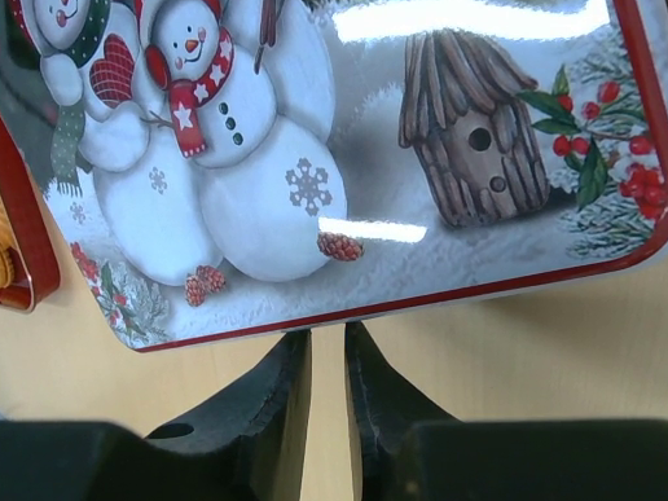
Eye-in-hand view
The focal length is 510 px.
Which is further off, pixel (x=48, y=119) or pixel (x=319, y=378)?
pixel (x=319, y=378)
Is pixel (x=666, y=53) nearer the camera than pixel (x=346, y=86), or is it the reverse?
pixel (x=666, y=53)
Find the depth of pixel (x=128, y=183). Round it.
about 13 centimetres
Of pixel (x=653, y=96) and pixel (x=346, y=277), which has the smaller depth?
pixel (x=653, y=96)
